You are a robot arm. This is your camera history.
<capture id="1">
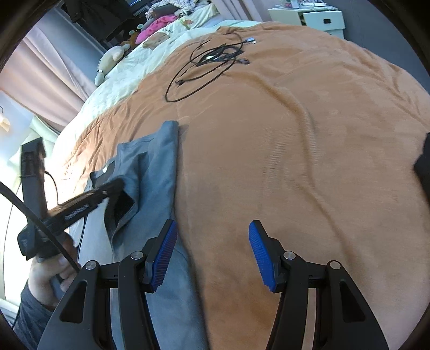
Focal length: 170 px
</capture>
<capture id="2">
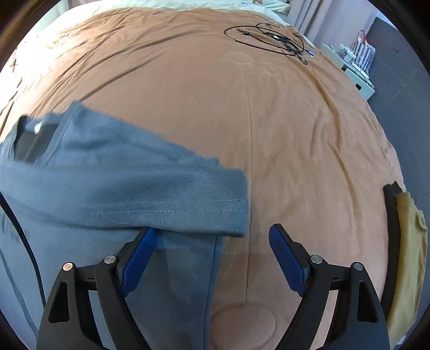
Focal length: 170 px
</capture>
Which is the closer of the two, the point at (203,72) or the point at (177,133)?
The point at (177,133) is closer.
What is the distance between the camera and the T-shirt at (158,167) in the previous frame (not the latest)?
I'd say 24.1 cm.
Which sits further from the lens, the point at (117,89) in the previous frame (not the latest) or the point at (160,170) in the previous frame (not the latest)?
The point at (117,89) in the previous frame (not the latest) sits farther back.
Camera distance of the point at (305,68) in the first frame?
Roughly 19.6 cm.
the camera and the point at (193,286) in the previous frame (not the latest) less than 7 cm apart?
No
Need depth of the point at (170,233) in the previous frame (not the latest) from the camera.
The point at (170,233) in the previous frame (not the latest) sits about 9.9 cm away.
